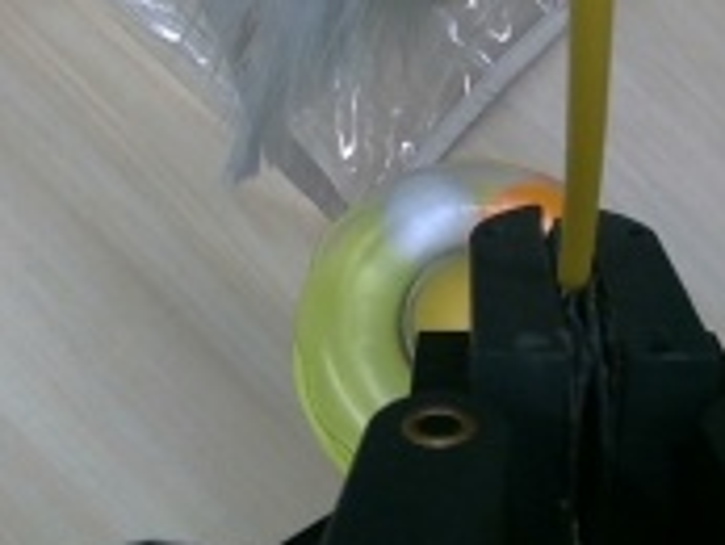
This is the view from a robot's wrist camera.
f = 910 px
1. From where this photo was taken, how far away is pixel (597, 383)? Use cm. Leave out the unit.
8.4
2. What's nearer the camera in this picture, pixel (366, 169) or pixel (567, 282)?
pixel (567, 282)
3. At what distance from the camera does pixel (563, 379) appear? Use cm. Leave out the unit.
8.0
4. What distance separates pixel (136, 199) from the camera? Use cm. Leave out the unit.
40.8
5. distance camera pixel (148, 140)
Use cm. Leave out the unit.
40.9
